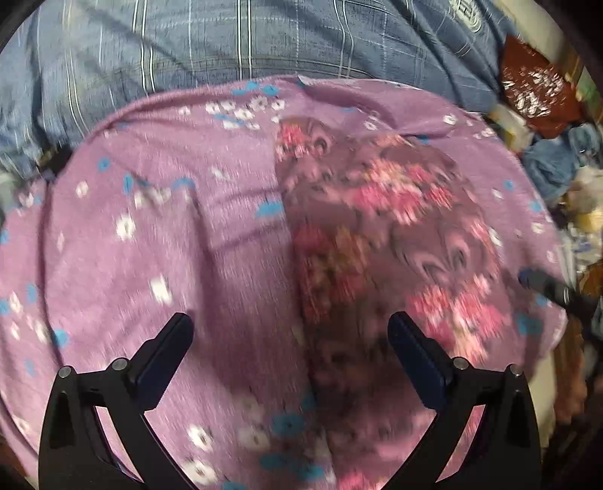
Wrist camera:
Q1. What distance is the surface at (367, 62) from the camera at, in mm? Use a full sentence.
A1. The image puts the surface at (367, 62) at a depth of 270 millimetres.

Q2. Depth of the surface at (251, 205) from the viewer, in mm? Use a full sentence.
A2. Measured from the camera, the surface at (251, 205) is 183 millimetres away.

Q3. Give an estimate of the distance between the surface at (383, 167) and the surface at (172, 95). Use mm. Use a full sentence.
A3. The actual distance between the surface at (383, 167) and the surface at (172, 95) is close to 296 millimetres.

Q4. Need depth of the surface at (235, 207) from the camera. Use mm. Use a full sentence.
A4. The surface at (235, 207) lies at roughly 181 millimetres from the camera.

